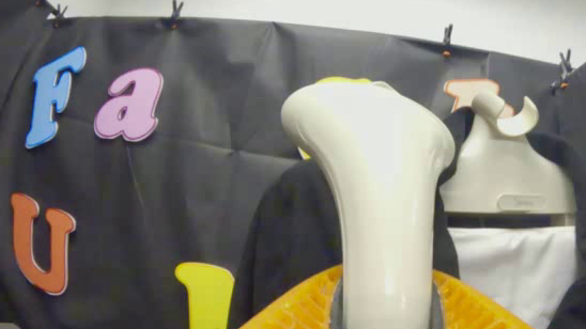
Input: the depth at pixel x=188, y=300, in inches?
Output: 25.7in
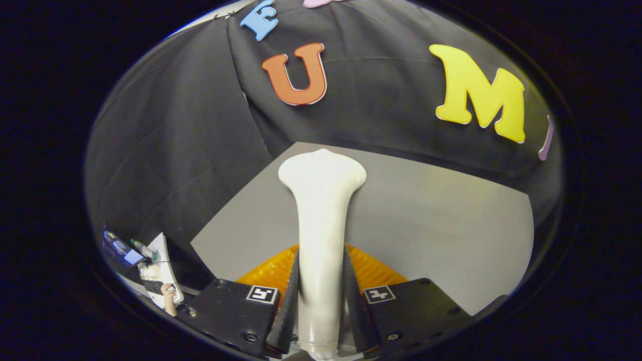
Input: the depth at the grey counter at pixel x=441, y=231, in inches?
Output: 5.9in
